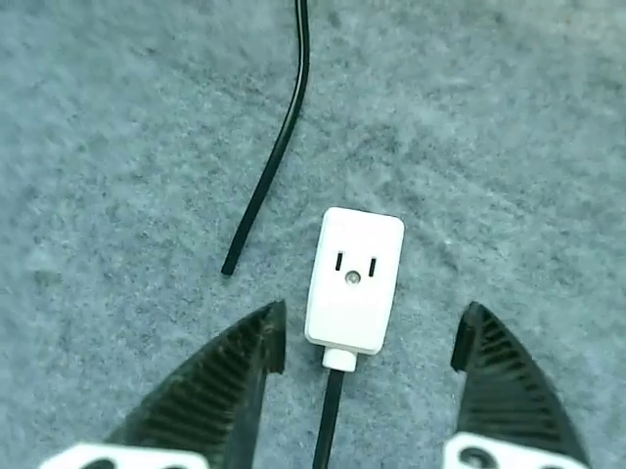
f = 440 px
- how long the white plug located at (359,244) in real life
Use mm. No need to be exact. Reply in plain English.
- From one end to the other, the white plug located at (359,244) is roughly 59 mm.
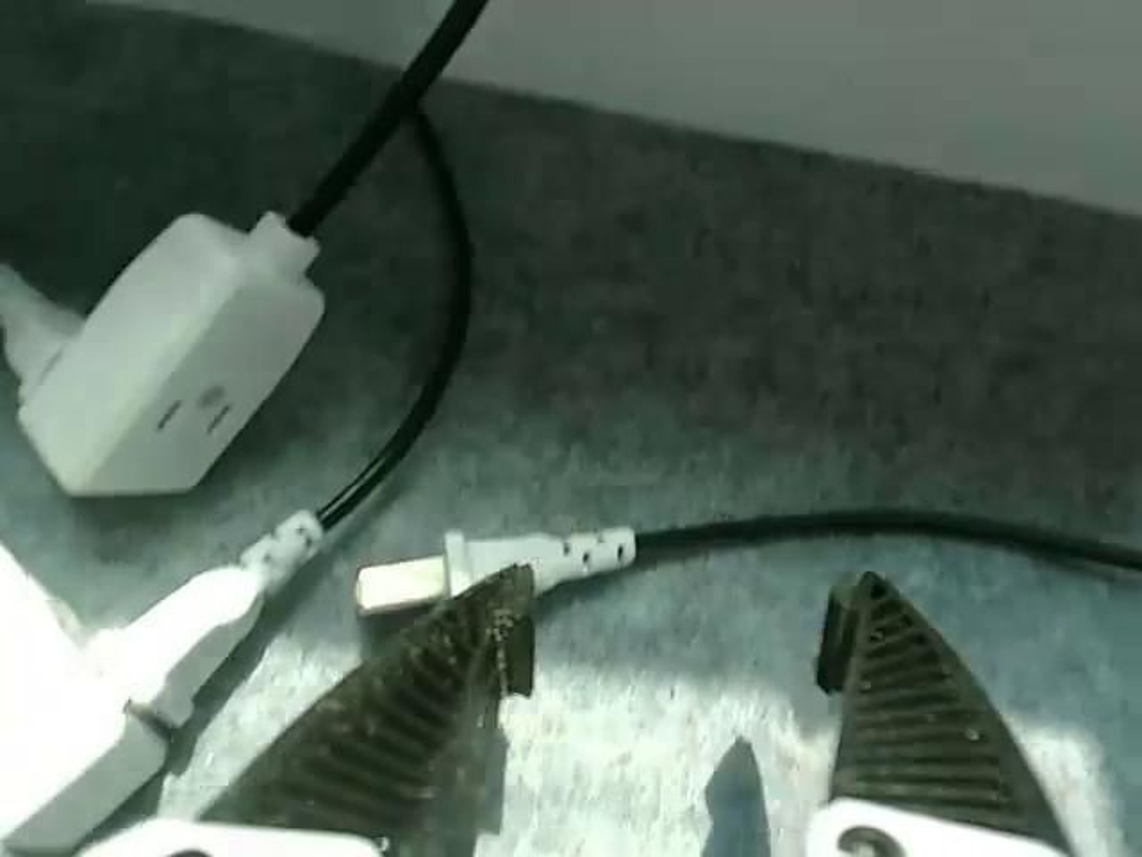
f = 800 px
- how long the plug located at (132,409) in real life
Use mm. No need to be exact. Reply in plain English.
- From one end to the other, the plug located at (132,409) is roughly 57 mm.
